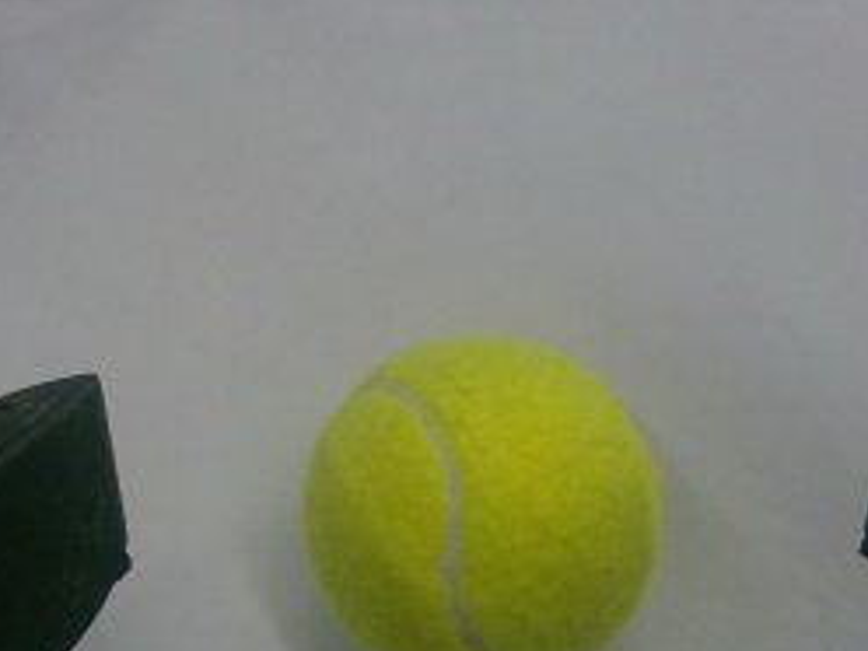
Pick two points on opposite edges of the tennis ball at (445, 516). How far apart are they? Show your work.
Physical size ≈ 6.1 cm
Opposite edges: (306, 516), (659, 516)
Apparent size = 659 - 306 = 353 px
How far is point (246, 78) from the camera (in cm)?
26.1
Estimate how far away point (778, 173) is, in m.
0.244
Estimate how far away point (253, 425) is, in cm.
19.3
